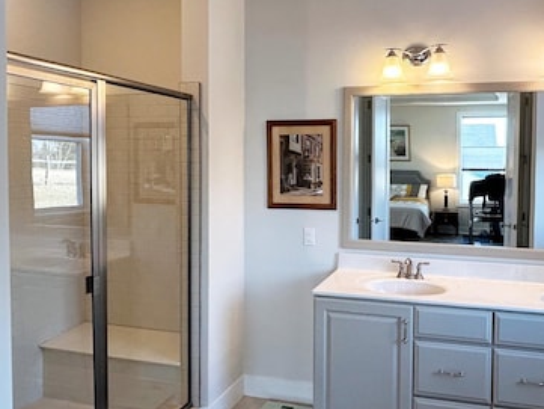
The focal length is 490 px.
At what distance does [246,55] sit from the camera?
3197 millimetres

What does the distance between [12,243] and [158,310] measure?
35.0 inches

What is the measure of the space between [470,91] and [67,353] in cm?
260

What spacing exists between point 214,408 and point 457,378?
56.9 inches

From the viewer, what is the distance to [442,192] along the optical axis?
111 inches

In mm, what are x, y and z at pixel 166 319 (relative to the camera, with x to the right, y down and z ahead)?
(-600, 664, 3032)

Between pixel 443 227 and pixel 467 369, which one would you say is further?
pixel 443 227

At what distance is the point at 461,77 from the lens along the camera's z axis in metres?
2.72

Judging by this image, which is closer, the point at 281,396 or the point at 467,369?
the point at 467,369

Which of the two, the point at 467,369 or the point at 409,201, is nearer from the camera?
the point at 467,369

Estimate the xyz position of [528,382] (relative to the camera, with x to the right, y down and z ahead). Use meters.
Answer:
(1.20, 0.83, 2.22)

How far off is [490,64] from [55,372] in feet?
9.50

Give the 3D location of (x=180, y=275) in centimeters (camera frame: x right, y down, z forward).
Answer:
(-52, 41, 299)

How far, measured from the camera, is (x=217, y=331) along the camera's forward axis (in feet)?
10.0

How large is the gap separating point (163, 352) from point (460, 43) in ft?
8.18

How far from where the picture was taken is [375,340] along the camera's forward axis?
250cm

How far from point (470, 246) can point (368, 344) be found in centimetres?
85

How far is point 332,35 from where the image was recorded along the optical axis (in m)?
2.99

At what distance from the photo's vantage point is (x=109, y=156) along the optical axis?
260cm

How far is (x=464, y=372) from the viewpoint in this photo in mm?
2335

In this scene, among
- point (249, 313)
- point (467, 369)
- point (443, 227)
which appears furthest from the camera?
point (249, 313)

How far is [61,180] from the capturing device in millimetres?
2596

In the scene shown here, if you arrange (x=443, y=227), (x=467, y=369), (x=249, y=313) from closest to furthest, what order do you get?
(x=467, y=369) → (x=443, y=227) → (x=249, y=313)
